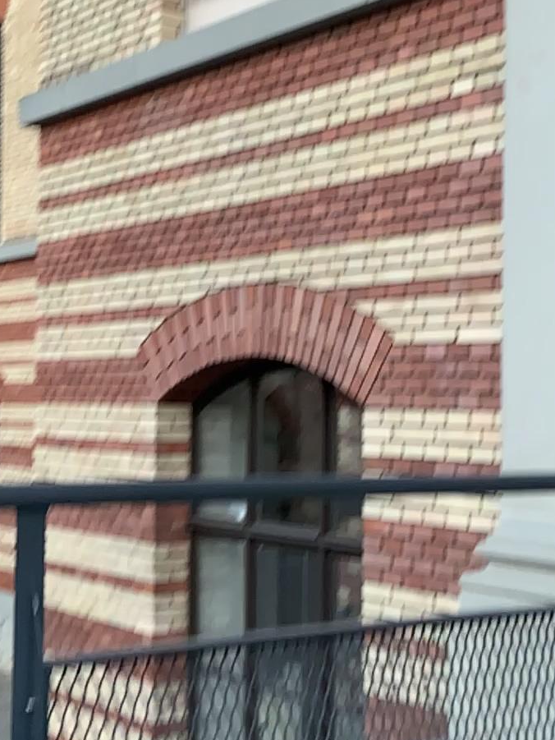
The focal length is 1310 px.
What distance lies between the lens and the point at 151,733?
167 centimetres

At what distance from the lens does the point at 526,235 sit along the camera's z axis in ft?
16.1

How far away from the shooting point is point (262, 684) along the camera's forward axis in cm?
179

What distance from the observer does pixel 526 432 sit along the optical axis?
4.87m

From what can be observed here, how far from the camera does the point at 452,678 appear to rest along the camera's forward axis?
2.01 m

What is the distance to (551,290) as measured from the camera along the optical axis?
4.83 m
